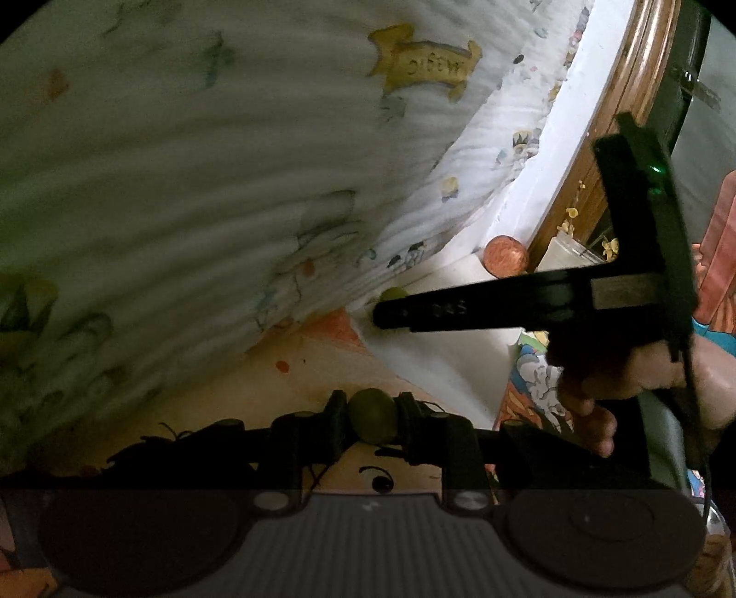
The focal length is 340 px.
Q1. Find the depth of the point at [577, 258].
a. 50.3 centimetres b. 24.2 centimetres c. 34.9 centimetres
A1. c

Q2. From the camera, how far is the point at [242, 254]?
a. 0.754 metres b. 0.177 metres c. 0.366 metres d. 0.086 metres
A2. d

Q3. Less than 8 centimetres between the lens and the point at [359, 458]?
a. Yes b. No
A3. b

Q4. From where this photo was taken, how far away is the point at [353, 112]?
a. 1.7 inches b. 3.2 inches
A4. b

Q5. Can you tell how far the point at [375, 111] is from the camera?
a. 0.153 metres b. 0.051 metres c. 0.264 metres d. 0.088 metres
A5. d

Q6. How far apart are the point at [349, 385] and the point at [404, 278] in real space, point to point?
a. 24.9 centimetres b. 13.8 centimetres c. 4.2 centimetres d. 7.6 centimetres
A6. b

